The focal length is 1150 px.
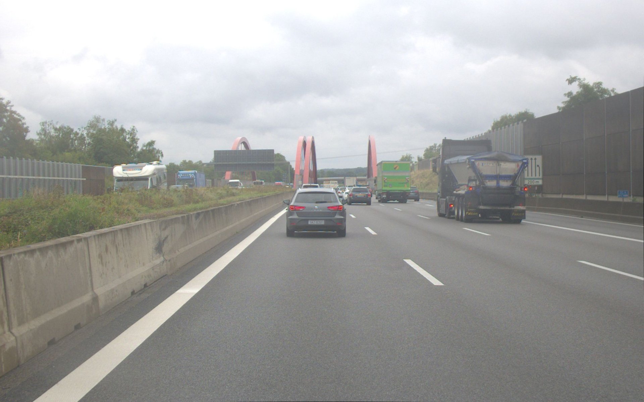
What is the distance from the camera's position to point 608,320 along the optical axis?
13229 millimetres

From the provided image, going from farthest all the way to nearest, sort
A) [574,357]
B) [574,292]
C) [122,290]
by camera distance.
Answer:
[574,292] > [122,290] > [574,357]

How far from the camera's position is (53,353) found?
10.1 metres

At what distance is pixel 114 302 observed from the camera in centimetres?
1326

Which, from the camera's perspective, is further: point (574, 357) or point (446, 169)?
point (446, 169)

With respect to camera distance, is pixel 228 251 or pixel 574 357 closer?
pixel 574 357

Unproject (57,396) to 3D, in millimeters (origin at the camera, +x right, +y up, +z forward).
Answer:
(-1870, -1414, 8200)

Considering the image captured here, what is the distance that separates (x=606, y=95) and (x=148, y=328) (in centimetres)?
6724

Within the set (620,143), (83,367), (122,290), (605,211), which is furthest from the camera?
(620,143)

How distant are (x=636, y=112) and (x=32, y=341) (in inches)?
2054

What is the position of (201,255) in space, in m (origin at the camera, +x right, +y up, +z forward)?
(-2.32, -1.13, 22.44)

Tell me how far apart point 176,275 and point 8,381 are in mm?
9971

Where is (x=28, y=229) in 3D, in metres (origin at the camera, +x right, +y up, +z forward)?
(-5.28, -0.58, 20.80)

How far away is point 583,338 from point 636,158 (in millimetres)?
48421

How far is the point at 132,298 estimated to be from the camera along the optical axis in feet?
46.9

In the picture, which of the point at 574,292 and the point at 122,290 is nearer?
the point at 122,290

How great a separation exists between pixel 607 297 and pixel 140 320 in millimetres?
6493

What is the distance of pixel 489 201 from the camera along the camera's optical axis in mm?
46413

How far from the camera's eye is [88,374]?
9131 millimetres

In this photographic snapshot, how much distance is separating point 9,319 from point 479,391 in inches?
145

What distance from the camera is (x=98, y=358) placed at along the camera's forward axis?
9981 millimetres

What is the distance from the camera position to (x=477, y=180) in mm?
51421

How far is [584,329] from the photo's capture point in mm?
12298
